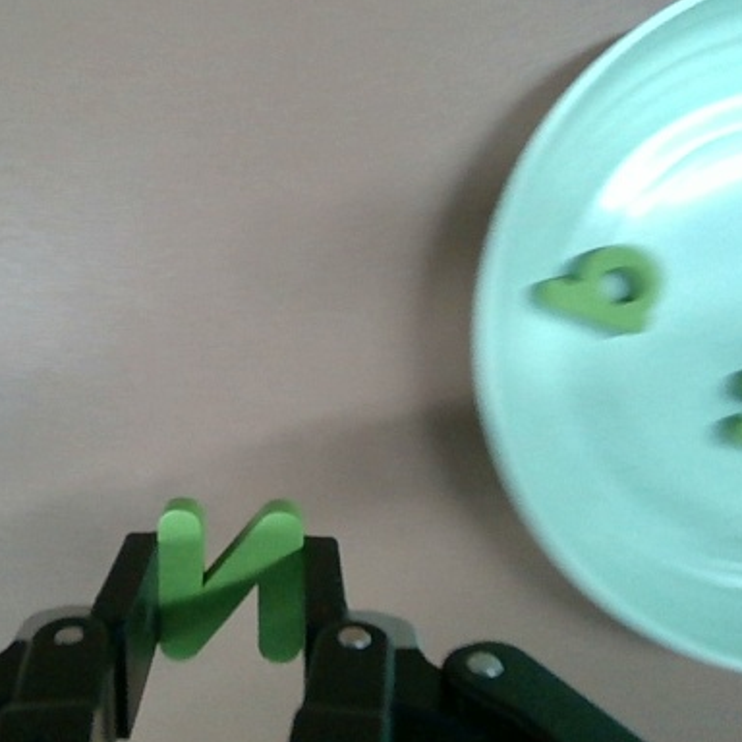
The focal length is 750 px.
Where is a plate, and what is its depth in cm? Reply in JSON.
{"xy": [719, 145], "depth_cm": 22.0}
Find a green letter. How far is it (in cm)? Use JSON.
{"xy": [263, 559], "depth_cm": 14.7}
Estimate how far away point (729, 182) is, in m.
0.221
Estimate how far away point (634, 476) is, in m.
0.224
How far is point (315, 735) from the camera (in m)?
0.088
